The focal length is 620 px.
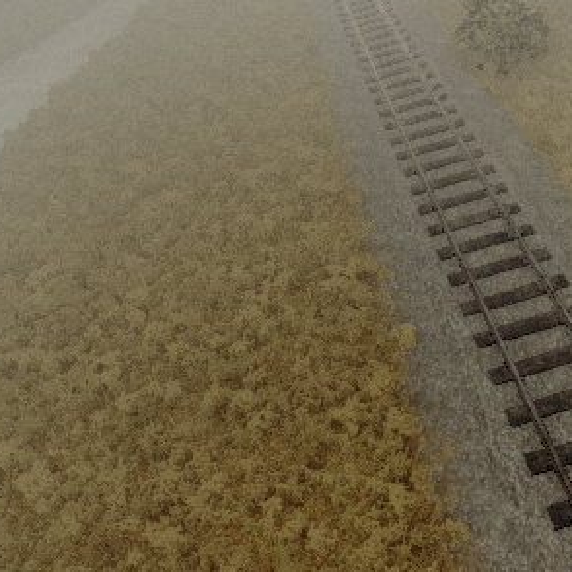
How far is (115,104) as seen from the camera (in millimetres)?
29453

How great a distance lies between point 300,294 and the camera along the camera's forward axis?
16586mm

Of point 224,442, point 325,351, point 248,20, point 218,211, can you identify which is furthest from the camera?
point 248,20

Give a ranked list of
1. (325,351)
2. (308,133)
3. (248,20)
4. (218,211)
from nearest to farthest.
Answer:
(325,351) < (218,211) < (308,133) < (248,20)

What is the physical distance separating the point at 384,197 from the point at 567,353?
765cm

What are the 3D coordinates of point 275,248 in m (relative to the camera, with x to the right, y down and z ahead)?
(-0.21, -1.15, 18.14)

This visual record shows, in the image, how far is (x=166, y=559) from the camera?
12.2 meters

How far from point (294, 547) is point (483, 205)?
9608mm

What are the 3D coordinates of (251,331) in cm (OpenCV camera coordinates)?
(-75, 108, 1609)

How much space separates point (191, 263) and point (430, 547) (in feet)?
34.6

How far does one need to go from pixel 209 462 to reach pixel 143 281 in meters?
6.89

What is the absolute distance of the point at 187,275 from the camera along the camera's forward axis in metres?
18.8

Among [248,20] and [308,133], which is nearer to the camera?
[308,133]

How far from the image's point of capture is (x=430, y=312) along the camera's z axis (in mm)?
14244

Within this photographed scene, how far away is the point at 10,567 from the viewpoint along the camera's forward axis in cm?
1315

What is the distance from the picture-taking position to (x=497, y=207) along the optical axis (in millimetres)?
15802

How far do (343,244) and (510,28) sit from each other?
35.7ft

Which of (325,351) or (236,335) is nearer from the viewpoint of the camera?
(325,351)

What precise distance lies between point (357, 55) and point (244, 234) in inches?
438

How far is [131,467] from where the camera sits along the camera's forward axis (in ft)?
46.6

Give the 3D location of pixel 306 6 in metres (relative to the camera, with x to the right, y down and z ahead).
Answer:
(1.14, -14.51, 31.30)

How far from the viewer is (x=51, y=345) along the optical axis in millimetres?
17822
